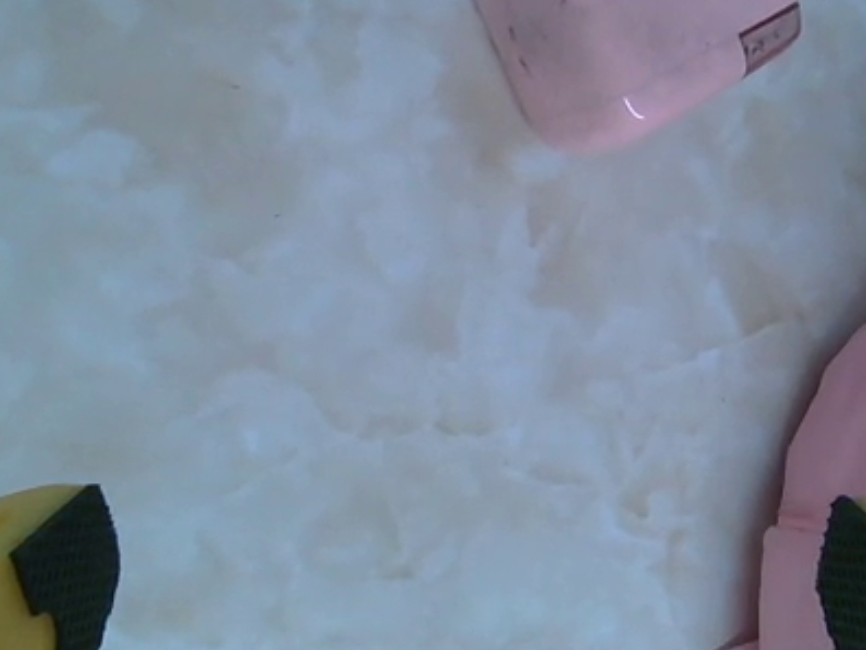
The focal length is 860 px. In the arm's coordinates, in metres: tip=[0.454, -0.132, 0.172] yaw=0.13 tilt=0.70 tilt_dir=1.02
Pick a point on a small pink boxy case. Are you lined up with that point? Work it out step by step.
Small pink boxy case: at (630, 5)
Where the gripper would land if it went straight down: (198, 383)
Offset right in the image ≈ 0.098 m
Offset up in the image ≈ 0.101 m
Image right, in the arm's axes = (cos(yaw), sin(yaw)) = (cos(0.13), sin(0.13)) = (0.992, 0.130)
Image up, in the arm's axes = (-sin(yaw), cos(yaw)) = (-0.130, 0.992)
Move = offset right × image right + offset up × image up = 0.098 × (0.992, 0.130) + 0.101 × (-0.130, 0.992) = (0.084, 0.113) m
Goal = tip + move = (0.454, -0.132) + (0.084, 0.113) = (0.538, -0.019) m
Distance to move = √(0.084² + 0.113²) = 0.141 m
Lined up (within 0.02 m)? 0.141 ≥ 0.02, so no
